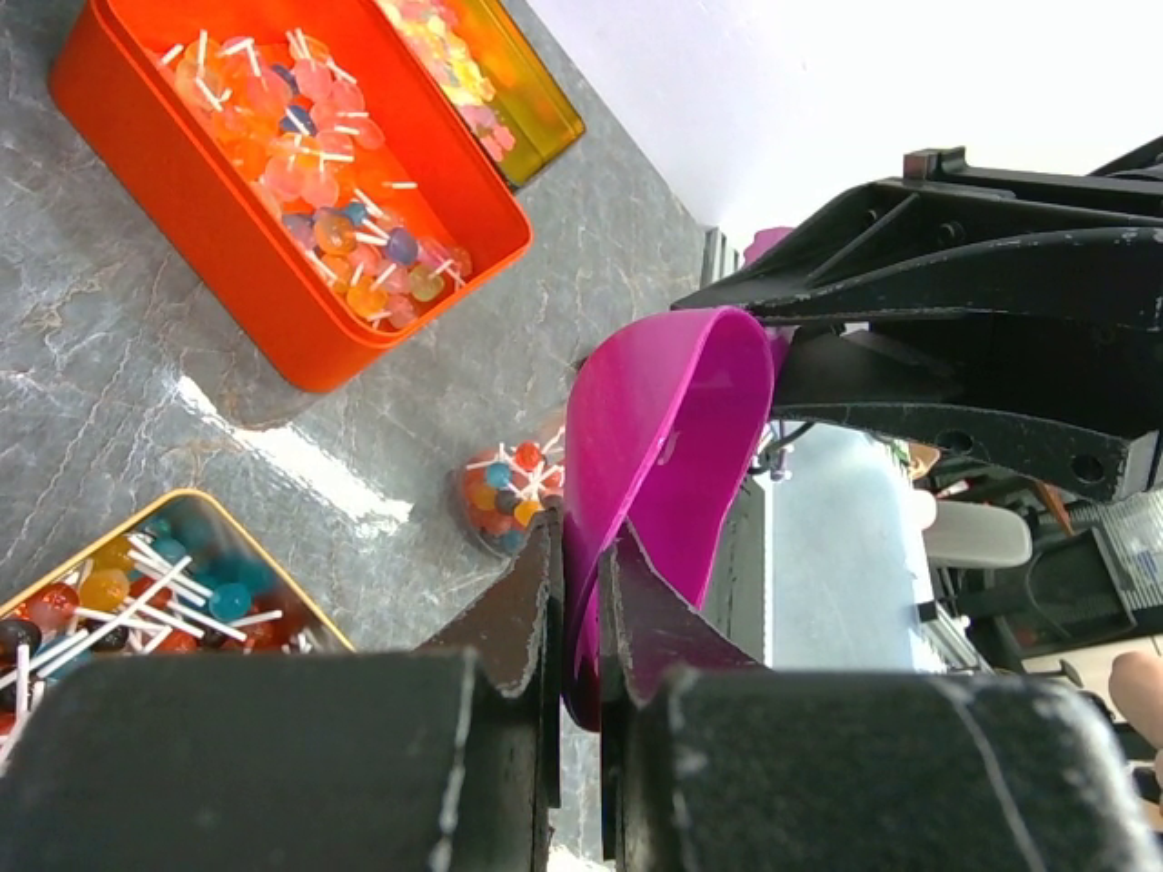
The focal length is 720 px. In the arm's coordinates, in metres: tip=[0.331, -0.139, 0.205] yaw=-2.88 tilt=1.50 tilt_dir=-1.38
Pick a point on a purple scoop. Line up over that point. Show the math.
Purple scoop: pixel (673, 395)
Going straight down, the gripper lands at: (207, 695)
Offset right in the image ≈ -0.004 m
Offset up in the image ≈ 0.018 m
Image right, in the arm's axes = (cos(yaw), sin(yaw)) = (cos(-2.88), sin(-2.88)) = (-0.966, -0.259)
Image up, in the arm's axes = (-sin(yaw), cos(yaw)) = (0.259, -0.966)
Move = offset right × image right + offset up × image up = -0.004 × (-0.966, -0.259) + 0.018 × (0.259, -0.966) = (0.009, -0.016) m
Goal = tip + move = (0.331, -0.139) + (0.009, -0.016) = (0.340, -0.155) m
Distance to move = √(0.009² + (-0.016)²) = 0.018 m
Lined up before the move (within 0.02 m)? 0.018 < 0.02, so yes
